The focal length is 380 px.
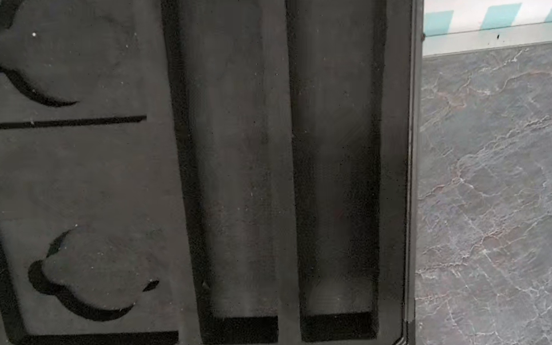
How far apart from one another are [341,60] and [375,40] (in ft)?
0.06

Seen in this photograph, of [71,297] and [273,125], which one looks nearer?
[273,125]

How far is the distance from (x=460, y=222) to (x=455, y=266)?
3.1cm

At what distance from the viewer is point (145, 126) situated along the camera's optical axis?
0.18 meters

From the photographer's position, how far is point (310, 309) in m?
0.20

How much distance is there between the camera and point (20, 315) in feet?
0.70

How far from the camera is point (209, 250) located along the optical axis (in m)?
0.20

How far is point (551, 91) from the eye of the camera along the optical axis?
30.3 centimetres

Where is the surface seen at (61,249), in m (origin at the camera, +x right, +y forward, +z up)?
(-0.115, 0.215, -0.040)

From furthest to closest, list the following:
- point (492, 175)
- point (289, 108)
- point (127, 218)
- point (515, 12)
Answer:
point (515, 12) → point (492, 175) → point (127, 218) → point (289, 108)

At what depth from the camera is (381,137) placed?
0.18 m

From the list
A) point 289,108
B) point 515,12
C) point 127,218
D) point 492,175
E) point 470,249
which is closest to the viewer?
point 289,108

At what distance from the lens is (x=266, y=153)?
0.19 metres

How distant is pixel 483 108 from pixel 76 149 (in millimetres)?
286

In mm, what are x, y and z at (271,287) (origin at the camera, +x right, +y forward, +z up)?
(-2, 201, -58)

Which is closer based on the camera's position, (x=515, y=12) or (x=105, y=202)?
(x=105, y=202)

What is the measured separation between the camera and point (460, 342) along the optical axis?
23.1 cm

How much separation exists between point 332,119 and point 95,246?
5.56 inches

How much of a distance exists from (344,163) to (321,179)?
13 mm

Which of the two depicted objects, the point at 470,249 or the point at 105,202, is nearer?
the point at 105,202

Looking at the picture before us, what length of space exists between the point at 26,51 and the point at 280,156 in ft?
0.43

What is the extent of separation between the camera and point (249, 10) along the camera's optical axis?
185mm

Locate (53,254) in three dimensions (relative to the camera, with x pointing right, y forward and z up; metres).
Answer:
(-0.120, 0.217, -0.043)
